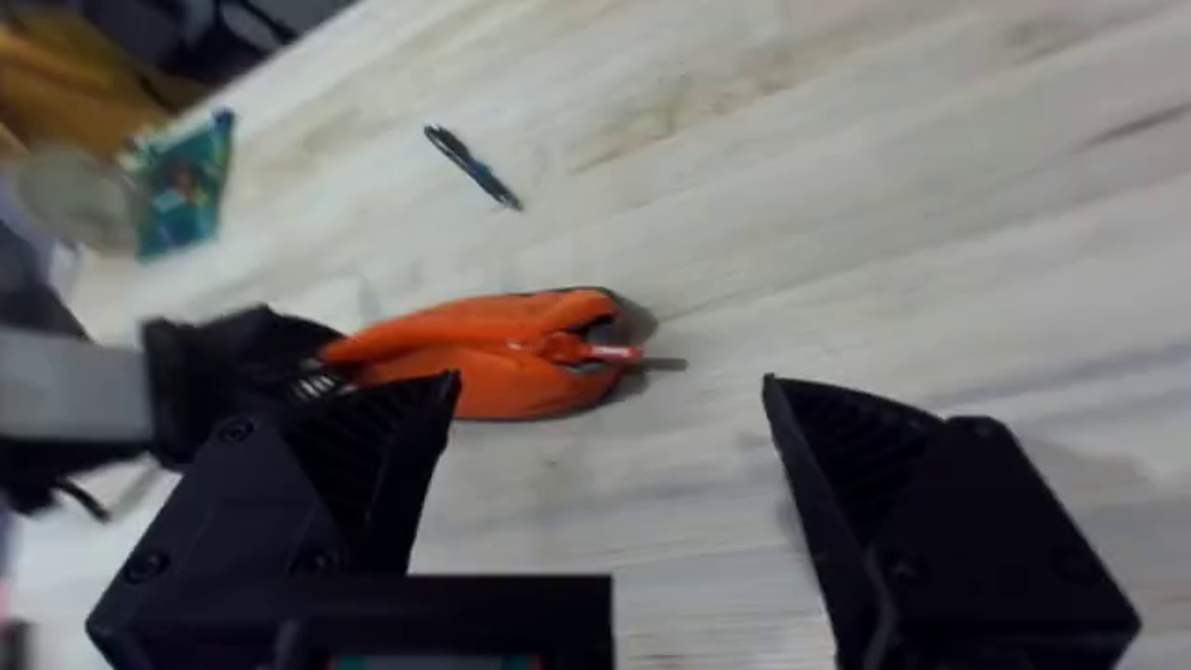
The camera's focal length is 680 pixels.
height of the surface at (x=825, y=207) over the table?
about 0.0 cm
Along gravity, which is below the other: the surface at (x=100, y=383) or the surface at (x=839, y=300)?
the surface at (x=839, y=300)
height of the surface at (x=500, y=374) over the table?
about 7.0 cm
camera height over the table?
about 40.0 cm
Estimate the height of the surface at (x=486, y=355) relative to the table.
about 7.3 cm
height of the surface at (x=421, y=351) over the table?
about 7.7 cm
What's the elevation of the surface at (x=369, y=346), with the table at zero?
about 9.5 cm
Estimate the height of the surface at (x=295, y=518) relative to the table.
about 33.7 cm
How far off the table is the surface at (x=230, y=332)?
about 13.9 cm
